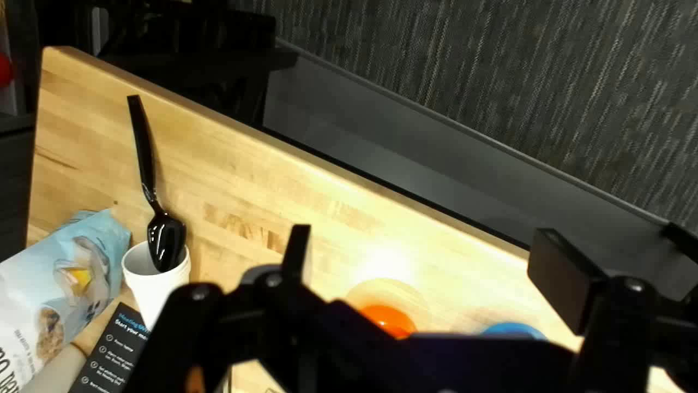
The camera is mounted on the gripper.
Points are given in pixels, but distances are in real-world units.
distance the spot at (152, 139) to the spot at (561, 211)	141.1 centimetres
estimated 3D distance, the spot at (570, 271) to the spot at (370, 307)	42.6 centimetres
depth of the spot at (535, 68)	140.3 centimetres
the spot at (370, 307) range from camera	53.8 centimetres
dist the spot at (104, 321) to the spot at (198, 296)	63.7 centimetres
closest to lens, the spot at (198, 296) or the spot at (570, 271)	the spot at (198, 296)
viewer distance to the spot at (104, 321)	61.5 centimetres
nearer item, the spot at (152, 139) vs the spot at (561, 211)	the spot at (152, 139)
